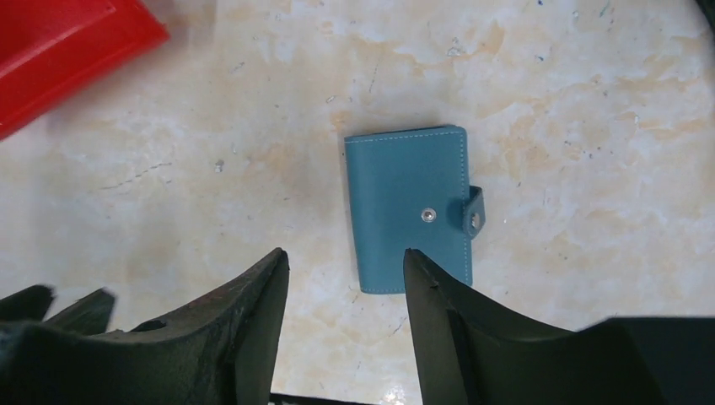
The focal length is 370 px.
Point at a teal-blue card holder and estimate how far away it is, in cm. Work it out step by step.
Pixel: (416, 202)
Edge pixels: (351, 217), (483, 202)
Apparent size = √((483 - 351)² + (217 - 202)²) = 133 px
Physical size ≈ 8.8 cm
Depth = focal length × physical size / apparent size = 370 × 8.8 / 133 = 24.5 cm
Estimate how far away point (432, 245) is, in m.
0.237
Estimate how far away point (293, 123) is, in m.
0.238
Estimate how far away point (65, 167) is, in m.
0.234
